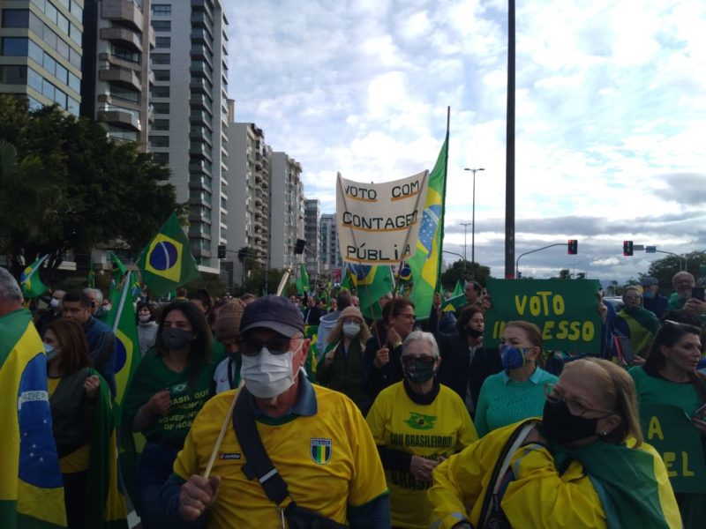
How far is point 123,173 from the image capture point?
34375 millimetres

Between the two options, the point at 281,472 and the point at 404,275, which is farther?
the point at 404,275

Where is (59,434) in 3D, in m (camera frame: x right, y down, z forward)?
(-1.88, 1.09, 3.87)

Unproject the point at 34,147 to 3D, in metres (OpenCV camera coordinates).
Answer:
(-15.18, -5.58, 28.78)

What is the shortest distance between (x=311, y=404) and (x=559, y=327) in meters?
3.27

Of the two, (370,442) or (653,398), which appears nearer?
(370,442)

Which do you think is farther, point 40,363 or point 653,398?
point 653,398

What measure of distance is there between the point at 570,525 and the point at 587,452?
11.2 inches

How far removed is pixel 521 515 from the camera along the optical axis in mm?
2246

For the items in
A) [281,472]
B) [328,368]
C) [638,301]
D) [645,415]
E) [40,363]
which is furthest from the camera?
[638,301]

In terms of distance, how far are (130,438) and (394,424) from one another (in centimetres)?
177

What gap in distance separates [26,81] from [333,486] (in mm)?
46678

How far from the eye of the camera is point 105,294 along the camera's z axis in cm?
2978

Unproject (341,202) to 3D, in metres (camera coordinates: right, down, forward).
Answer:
(-0.16, -0.81, 7.90)

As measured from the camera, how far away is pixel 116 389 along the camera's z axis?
17.0 ft

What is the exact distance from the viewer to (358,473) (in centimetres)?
241

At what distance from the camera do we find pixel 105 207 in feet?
107

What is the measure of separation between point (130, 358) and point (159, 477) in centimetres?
253

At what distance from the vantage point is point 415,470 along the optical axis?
3574 mm

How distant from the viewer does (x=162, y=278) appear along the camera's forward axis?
713 centimetres

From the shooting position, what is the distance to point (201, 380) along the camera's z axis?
3.88 metres

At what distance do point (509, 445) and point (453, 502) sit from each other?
346 millimetres

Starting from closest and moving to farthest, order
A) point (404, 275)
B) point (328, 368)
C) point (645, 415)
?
point (645, 415), point (328, 368), point (404, 275)
